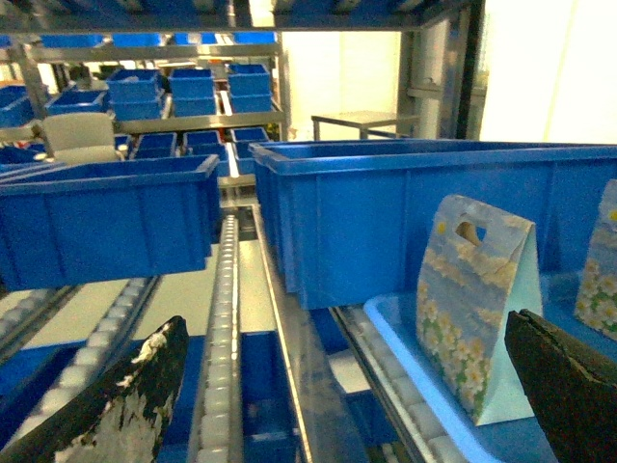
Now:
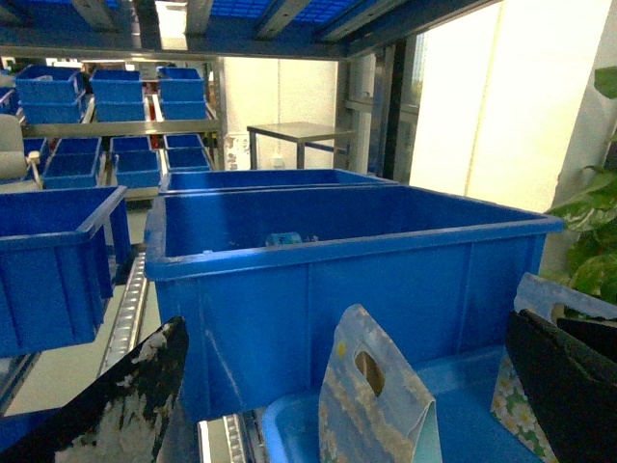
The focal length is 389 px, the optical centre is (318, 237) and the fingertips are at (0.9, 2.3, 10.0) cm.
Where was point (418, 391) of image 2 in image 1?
[519, 222]
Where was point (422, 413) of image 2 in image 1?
[523, 235]
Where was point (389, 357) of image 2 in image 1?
[489, 215]
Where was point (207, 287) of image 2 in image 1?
[324, 186]
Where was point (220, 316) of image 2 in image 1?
[332, 214]
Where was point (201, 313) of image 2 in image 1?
[317, 209]
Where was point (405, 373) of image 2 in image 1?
[505, 218]
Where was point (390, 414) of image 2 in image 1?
[493, 249]
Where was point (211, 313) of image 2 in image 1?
[326, 211]
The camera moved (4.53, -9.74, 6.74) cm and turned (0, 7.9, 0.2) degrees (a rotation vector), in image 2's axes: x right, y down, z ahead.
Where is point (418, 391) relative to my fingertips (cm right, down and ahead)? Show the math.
Match in image 1: (519, 222)
Lens distortion: small
Corrected for the turn = (519, 222) rotated by (0, -7.9, -0.2) degrees = (455, 222)
Parallax in y = 222 - 391 = -169 px
Pixels from centre = 222 - 237 = -15 px
Depth = (focal length × move down - pixels from centre × move ahead) / parallax = (389 × (-9.74) - (-15) × 6.74) / (-169) = (-3788.86 - (-101.1)) / (-169) = -3687.76 / (-169) = 21.8 cm
Right of the camera = (x - centre x) × depth / focal length = (418 - 318) × 21.8 / 389 = 5.6 cm
Down from the camera = (y - centre y) × depth / focal length = (391 - 237) × 21.8 / 389 = 8.6 cm
From the fingertips = (right, down, depth) - fingertips = (5.6, 8.6, 21.8) - (0.9, 2.3, 10.0) = (4.7, 6.3, 11.8) cm
Between the fingers? no
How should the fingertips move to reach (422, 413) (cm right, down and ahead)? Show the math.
Match in image 1: (523, 235)
Lens distortion: small
Corrected for the turn = (523, 235) rotated by (0, -7.9, -0.2) degrees = (459, 235)
Parallax in y = 235 - 413 = -178 px
Pixels from centre = 235 - 237 = -2 px
Depth = (focal length × move down - pixels from centre × move ahead) / parallax = (389 × (-9.74) - (-2) × 6.74) / (-178) = (-3788.86 - (-13.48)) / (-178) = -3775.38 / (-178) = 21.2 cm
Right of the camera = (x - centre x) × depth / focal length = (422 - 318) × 21.2 / 389 = 5.7 cm
Down from the camera = (y - centre y) × depth / focal length = (413 - 237) × 21.2 / 389 = 9.6 cm
From the fingertips = (right, down, depth) - fingertips = (5.7, 9.6, 21.2) - (0.9, 2.3, 10.0) = (4.8, 7.3, 11.2) cm
Between the fingers? no
